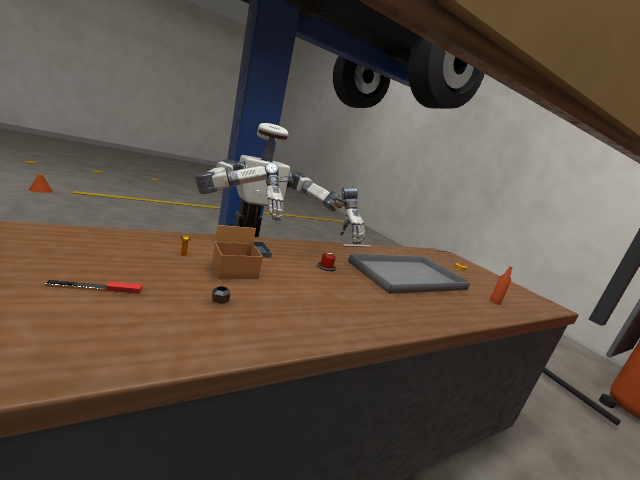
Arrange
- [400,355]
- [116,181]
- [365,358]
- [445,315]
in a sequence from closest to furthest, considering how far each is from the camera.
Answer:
[365,358]
[400,355]
[445,315]
[116,181]

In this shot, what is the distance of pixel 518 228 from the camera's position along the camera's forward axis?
427.9 cm

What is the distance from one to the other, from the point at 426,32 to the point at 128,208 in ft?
16.078

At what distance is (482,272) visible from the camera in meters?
2.116

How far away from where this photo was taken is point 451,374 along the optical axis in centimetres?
131.4

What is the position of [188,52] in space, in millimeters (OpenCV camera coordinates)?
(-4555, -6495, 10451)

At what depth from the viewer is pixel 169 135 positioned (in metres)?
11.080

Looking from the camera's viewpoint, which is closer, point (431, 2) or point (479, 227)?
point (431, 2)

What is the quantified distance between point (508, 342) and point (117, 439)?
62.52 inches

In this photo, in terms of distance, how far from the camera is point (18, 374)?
594 millimetres

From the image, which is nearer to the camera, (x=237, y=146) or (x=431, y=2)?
(x=431, y=2)

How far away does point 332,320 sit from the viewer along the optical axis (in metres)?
1.054

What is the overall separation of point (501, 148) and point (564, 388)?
334.0 cm

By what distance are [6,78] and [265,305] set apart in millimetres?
12708

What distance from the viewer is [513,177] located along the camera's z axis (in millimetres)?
4376

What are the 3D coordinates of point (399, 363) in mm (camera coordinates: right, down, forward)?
(288, 447, 1091)

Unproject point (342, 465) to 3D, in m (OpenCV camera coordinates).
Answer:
(0.087, 0.872, 1.167)

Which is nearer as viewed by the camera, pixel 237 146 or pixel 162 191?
pixel 237 146

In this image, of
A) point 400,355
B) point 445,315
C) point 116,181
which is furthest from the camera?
point 116,181

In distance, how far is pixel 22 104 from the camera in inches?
356.56

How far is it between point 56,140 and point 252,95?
915.2cm

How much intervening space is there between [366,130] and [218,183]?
6.606 m

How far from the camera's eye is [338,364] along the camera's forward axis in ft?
2.961
